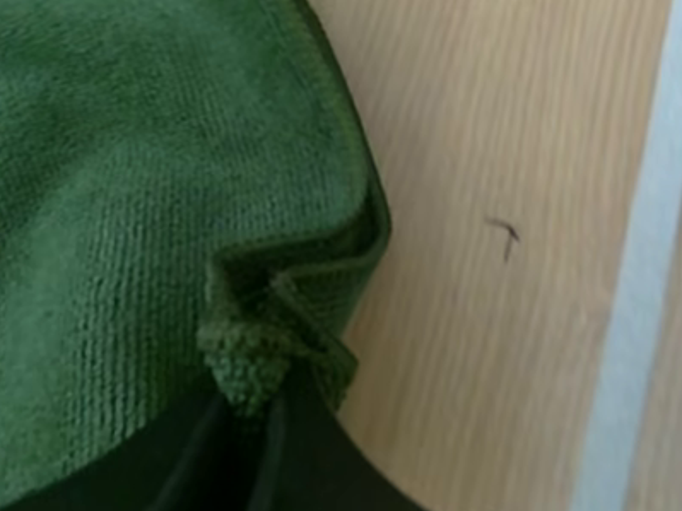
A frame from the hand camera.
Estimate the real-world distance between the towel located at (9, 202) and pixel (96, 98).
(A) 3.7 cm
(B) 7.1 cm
(A)
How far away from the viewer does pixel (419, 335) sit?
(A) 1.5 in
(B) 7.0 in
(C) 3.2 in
(B)
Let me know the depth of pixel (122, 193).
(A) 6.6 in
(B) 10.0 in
(A)
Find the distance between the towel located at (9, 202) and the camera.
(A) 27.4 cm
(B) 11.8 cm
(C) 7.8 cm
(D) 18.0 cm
(D)
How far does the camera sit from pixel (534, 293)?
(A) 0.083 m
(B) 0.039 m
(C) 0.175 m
(C)
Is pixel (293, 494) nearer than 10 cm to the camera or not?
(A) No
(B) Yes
(B)
